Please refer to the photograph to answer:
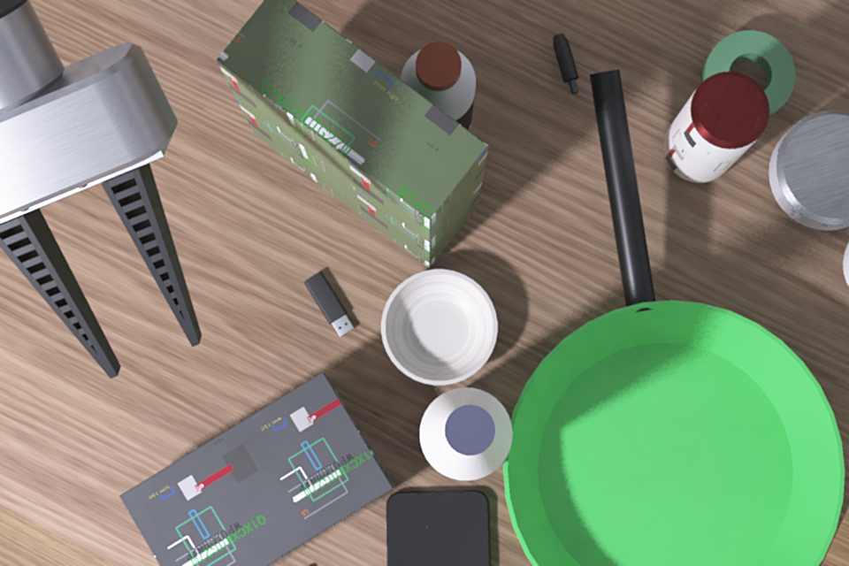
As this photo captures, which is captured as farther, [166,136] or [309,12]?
[309,12]

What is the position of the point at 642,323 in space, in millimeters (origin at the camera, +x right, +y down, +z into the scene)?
(157, 29, 1163)

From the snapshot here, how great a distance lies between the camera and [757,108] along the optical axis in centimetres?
107.3

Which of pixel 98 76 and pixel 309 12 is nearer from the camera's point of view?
pixel 98 76

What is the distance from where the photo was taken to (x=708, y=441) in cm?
117.7

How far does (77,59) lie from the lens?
1.215 metres

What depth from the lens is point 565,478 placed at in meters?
1.174

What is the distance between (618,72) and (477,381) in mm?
246

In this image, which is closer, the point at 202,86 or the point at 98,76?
the point at 98,76

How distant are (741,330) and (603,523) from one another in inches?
6.75

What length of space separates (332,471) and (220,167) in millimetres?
250

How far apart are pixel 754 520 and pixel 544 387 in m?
0.182

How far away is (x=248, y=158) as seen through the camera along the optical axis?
120.6 centimetres

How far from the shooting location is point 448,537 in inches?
45.86

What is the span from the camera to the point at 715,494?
1172 mm

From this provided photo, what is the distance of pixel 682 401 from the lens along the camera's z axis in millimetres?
1180

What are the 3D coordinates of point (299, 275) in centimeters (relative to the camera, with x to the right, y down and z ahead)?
(-9.3, -0.6, 119.5)
